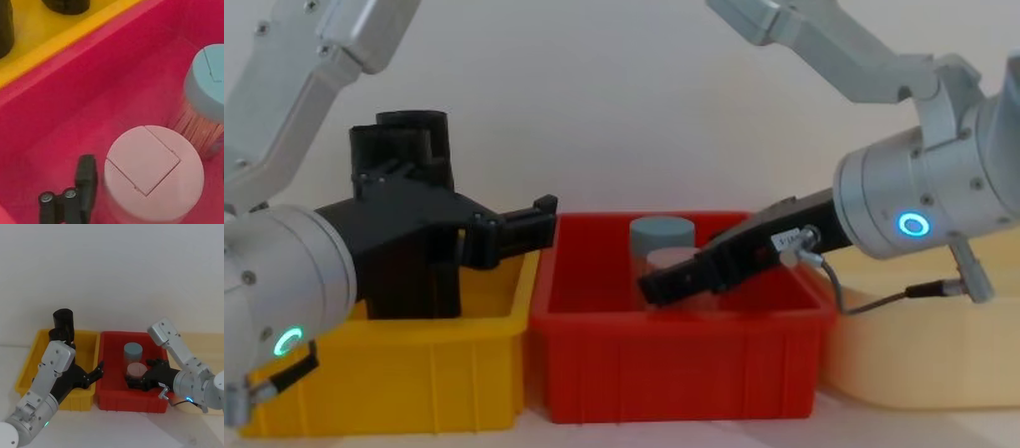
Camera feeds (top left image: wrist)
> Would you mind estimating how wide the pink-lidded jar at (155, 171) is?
Best guess: 48 millimeters.
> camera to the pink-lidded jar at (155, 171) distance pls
158 millimeters, roughly.
